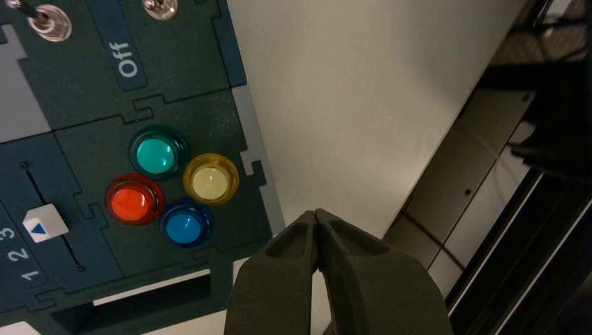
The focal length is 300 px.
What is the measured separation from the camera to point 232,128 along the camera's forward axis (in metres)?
0.178

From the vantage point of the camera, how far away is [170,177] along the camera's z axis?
0.179 metres

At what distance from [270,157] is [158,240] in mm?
121

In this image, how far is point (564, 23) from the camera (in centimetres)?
24.4

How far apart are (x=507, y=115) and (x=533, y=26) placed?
0.536 feet

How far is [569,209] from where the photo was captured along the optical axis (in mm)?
280

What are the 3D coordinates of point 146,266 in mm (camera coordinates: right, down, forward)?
(-96, 63, 195)

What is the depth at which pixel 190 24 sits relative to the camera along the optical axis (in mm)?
158

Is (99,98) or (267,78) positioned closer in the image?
(99,98)

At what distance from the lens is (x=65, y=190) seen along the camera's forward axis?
0.174 metres

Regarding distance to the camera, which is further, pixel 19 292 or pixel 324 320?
pixel 324 320

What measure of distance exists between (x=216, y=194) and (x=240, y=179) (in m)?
0.018

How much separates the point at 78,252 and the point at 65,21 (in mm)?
132

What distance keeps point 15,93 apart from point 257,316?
0.178 metres

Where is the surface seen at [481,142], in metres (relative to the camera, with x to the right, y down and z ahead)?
(0.247, -0.037, 0.400)

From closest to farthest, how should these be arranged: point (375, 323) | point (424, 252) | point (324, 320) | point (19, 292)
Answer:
point (375, 323) → point (19, 292) → point (324, 320) → point (424, 252)

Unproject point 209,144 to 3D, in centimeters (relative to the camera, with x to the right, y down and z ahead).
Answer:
(-5.1, -1.5, 17.9)

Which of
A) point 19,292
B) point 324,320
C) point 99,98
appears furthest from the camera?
point 324,320

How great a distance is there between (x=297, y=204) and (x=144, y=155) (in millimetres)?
160

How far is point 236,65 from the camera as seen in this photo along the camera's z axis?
168 millimetres

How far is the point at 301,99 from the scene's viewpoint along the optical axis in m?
0.267

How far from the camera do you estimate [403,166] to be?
302 mm
